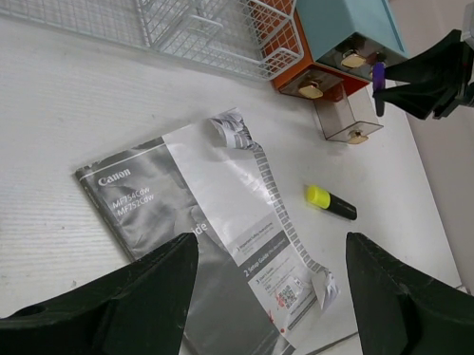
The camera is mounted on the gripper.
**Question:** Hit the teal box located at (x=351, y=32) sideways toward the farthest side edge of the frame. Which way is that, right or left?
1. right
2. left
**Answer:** 2.

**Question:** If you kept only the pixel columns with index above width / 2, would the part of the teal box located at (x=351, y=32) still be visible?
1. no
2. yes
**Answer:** 2.

